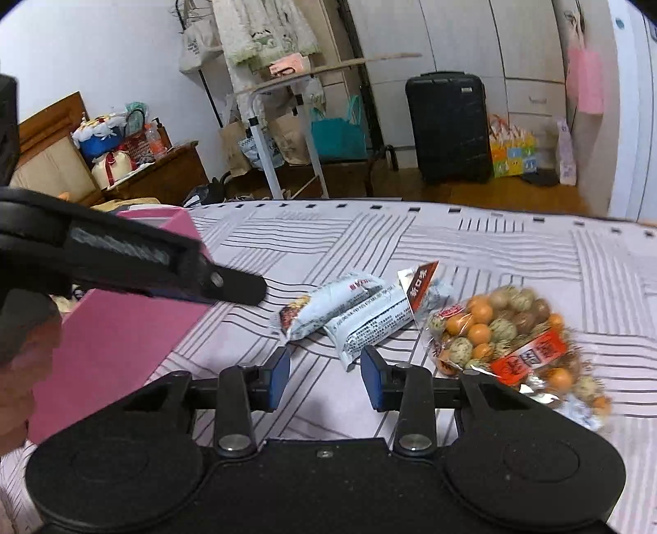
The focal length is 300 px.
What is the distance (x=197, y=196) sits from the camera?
3.683ft

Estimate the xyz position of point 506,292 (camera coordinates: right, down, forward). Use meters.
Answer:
(0.127, 0.006, 0.189)

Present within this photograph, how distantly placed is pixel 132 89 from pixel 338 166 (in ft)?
3.99

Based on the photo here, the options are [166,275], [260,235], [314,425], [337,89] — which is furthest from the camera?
[337,89]

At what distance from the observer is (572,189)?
3.580 feet

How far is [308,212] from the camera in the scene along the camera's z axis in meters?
0.44

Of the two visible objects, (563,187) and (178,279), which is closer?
(178,279)

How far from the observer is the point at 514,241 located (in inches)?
10.64

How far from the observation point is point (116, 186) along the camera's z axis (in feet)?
3.07

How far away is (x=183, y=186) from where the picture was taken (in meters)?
1.19

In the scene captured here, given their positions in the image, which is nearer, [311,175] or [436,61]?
[436,61]

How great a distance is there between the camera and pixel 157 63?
1.19m

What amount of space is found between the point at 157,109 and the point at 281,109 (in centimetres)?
70.5

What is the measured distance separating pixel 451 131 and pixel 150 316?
138.1 centimetres

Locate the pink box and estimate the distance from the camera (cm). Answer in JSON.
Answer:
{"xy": [123, 329], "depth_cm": 23.0}

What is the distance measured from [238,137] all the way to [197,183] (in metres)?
0.51

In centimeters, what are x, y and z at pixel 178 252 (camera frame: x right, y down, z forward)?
(-5.9, -1.3, 11.3)

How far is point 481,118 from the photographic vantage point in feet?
3.55
